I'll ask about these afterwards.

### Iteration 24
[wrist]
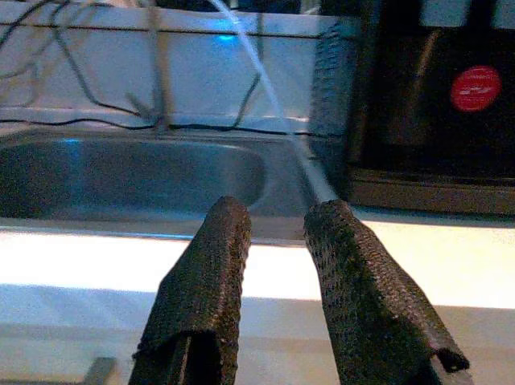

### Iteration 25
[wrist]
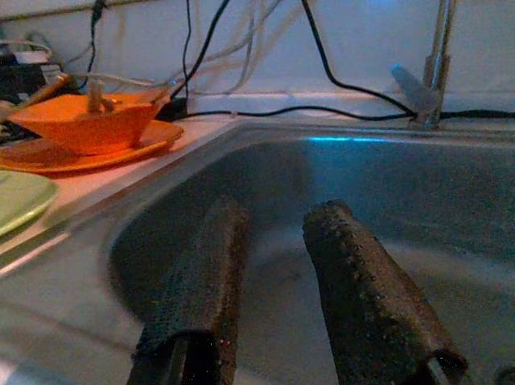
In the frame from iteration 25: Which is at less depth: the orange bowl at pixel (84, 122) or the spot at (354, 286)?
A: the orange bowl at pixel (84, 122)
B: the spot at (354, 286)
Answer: B
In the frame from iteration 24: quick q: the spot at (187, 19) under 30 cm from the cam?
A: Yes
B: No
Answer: B

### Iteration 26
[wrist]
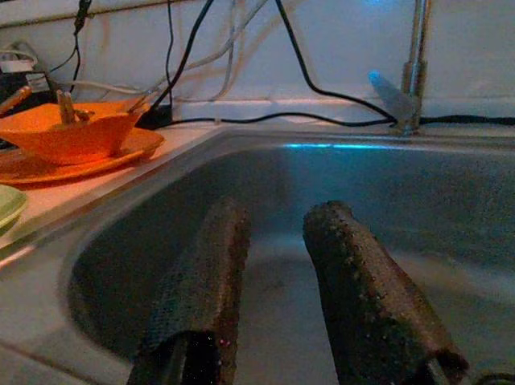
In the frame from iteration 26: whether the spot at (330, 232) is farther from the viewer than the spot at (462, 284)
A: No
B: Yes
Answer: A
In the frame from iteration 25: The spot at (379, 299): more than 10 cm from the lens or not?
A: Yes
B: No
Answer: B
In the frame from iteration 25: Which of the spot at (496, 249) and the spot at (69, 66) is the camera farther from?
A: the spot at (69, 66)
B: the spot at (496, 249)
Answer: A
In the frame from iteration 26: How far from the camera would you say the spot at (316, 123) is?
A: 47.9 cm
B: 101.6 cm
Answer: A
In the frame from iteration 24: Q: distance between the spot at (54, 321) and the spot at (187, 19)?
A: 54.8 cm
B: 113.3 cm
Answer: A
